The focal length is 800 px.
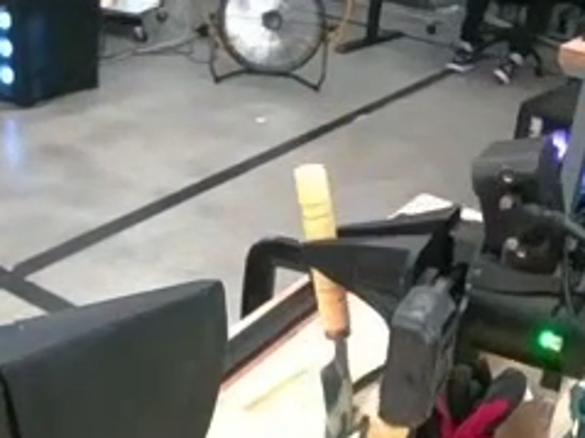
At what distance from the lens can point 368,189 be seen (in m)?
3.064

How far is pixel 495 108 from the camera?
405.6 centimetres

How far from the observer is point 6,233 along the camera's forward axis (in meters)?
2.564

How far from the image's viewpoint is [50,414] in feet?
0.239

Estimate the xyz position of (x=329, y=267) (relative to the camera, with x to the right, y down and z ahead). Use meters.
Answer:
(0.021, 0.025, 0.423)

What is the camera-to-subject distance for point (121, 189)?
2902mm

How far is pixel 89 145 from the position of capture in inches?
126.29

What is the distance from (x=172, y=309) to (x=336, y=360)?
1.230 ft

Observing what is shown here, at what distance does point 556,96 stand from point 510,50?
196.5cm

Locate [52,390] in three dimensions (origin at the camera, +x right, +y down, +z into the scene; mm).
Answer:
(-21, 15, 73)

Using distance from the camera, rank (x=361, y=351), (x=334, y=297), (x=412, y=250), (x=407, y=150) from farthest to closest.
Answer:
(x=407, y=150)
(x=361, y=351)
(x=334, y=297)
(x=412, y=250)

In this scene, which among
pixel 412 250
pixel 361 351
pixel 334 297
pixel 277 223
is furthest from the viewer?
pixel 277 223

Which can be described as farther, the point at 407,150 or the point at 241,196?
the point at 407,150

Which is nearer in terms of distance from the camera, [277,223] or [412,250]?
[412,250]

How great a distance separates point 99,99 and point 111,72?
37.7 cm

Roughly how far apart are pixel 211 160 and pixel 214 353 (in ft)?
10.177

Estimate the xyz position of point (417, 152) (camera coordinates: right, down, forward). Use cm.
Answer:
(55.3, -29.2, 344.1)

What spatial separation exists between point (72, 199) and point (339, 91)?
1.719 m

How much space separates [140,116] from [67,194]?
2.670 feet

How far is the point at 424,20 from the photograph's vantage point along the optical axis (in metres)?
4.914

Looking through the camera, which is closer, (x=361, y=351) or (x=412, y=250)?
(x=412, y=250)

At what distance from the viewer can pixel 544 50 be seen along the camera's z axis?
4.462m

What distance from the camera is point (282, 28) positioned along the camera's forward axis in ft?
12.981
